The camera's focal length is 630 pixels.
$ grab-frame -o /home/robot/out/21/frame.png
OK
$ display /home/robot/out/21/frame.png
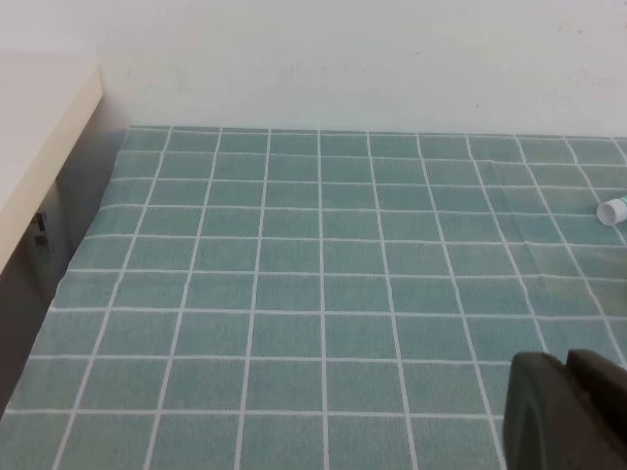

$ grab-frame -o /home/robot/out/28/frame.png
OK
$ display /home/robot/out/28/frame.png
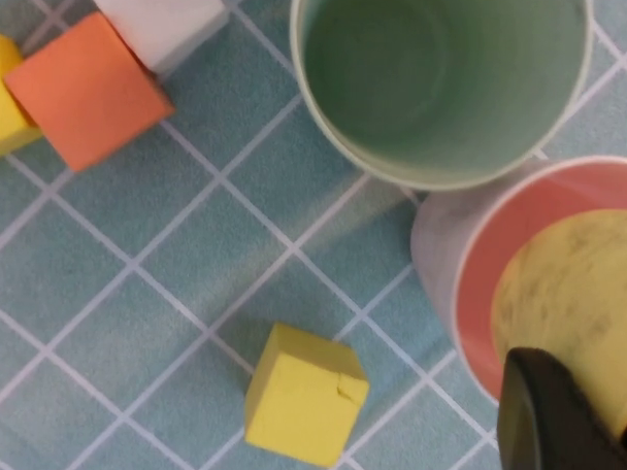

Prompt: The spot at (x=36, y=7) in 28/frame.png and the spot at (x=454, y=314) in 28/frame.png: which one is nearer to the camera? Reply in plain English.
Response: Between the spot at (x=454, y=314) in 28/frame.png and the spot at (x=36, y=7) in 28/frame.png, the nearer to the camera turns out to be the spot at (x=454, y=314) in 28/frame.png.

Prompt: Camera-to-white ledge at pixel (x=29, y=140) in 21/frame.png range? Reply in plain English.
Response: The camera sees the white ledge at pixel (x=29, y=140) in 21/frame.png at a depth of 0.466m.

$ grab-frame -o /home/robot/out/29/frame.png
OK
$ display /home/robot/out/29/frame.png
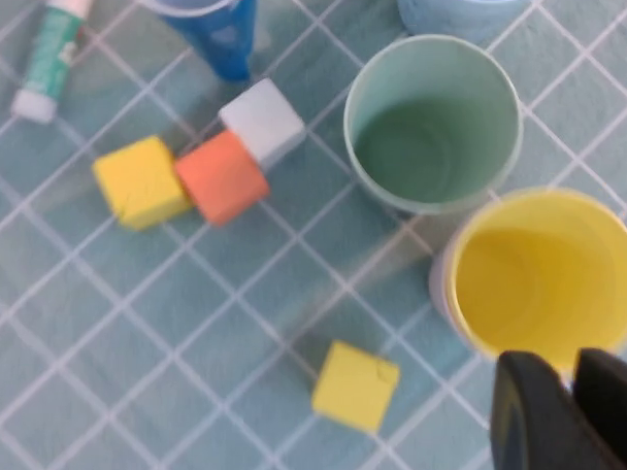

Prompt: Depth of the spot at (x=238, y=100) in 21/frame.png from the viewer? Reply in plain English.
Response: As far as I can tell, the spot at (x=238, y=100) in 21/frame.png is 0.593m from the camera.

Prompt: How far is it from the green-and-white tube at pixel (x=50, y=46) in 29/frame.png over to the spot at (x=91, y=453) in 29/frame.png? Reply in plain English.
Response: The real-world distance between the green-and-white tube at pixel (x=50, y=46) in 29/frame.png and the spot at (x=91, y=453) in 29/frame.png is approximately 0.219m.

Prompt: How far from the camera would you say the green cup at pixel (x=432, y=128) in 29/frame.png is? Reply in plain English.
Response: From where the picture was taken, the green cup at pixel (x=432, y=128) in 29/frame.png is about 0.348m away.

